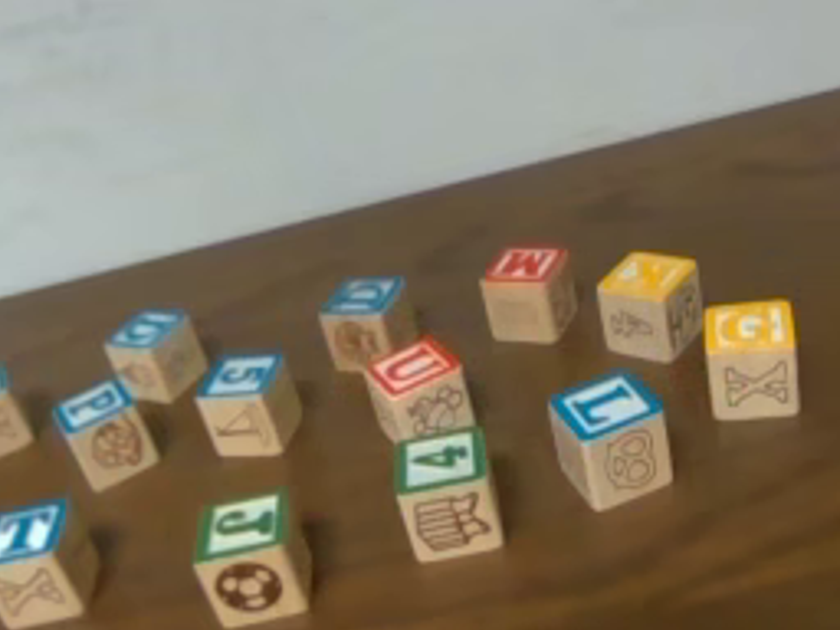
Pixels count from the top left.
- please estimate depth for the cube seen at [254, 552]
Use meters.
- Its depth is about 0.337 m.
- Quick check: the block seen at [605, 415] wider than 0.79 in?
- Yep
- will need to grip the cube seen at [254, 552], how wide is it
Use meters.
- My estimate is 0.035 m.
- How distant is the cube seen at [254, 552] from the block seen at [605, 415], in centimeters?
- Close to 12.2 cm.
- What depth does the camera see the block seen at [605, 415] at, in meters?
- Depth: 0.350 m.
